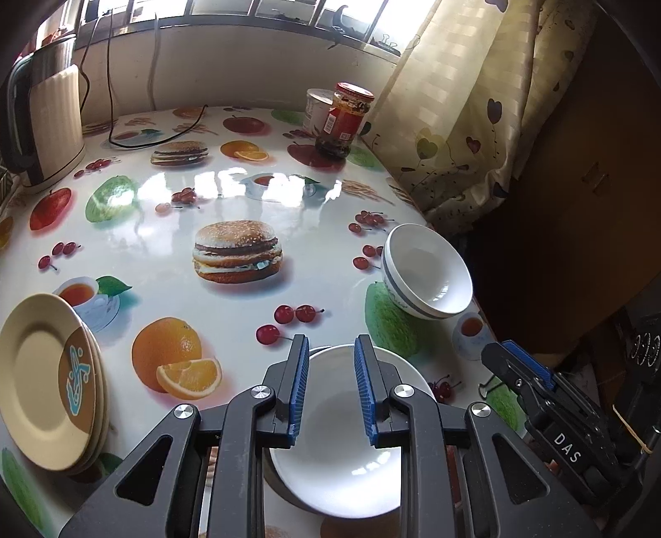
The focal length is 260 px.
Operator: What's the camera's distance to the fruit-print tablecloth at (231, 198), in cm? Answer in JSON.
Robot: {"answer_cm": 29.2}
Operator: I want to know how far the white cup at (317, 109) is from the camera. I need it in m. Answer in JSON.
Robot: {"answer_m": 0.413}
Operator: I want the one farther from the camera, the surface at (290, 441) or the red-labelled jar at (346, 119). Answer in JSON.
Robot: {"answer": "red-labelled jar at (346, 119)"}
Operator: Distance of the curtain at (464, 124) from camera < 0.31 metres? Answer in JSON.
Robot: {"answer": false}
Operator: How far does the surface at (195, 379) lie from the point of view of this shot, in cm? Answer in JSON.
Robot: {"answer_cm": 16.7}
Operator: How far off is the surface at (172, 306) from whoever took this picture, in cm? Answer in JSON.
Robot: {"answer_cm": 19.3}
